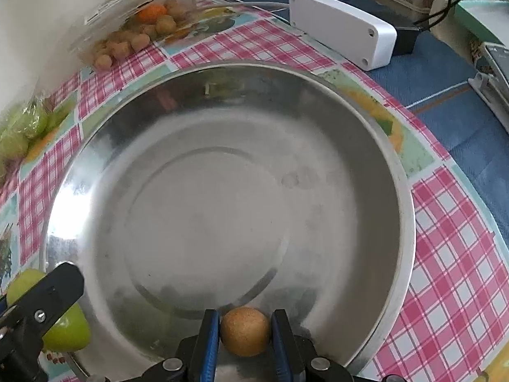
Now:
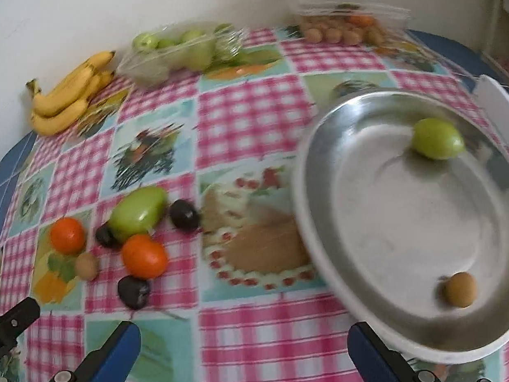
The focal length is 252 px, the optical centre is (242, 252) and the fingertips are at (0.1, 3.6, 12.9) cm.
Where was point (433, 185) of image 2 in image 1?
[200, 175]
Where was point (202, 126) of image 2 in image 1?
[21, 219]
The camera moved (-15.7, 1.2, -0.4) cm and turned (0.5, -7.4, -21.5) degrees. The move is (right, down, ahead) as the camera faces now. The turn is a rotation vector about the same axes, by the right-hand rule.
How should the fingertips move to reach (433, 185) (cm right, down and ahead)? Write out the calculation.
Same point in image 1: (200, 175)
Lens distortion: too large to triangulate
Depth ≈ 16.8 cm
Right of the camera ≈ 16.8 cm
Down from the camera ≈ -5.9 cm
From the fingertips = (right, down, depth) − fingertips = (16.8, -5.9, 16.8) − (0.1, 3.6, 12.9) = (16.7, -9.5, 3.9) cm
Between the fingers? no
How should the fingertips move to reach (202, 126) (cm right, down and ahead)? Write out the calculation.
Same point in image 1: (21, 219)
Lens distortion: too large to triangulate
Depth ≈ 24.4 cm
Right of the camera ≈ -4.3 cm
Down from the camera ≈ -13.6 cm
From the fingertips = (right, down, depth) − fingertips = (-4.3, -13.6, 24.4) − (0.1, 3.6, 12.9) = (-4.4, -17.2, 11.5) cm
Between the fingers? no
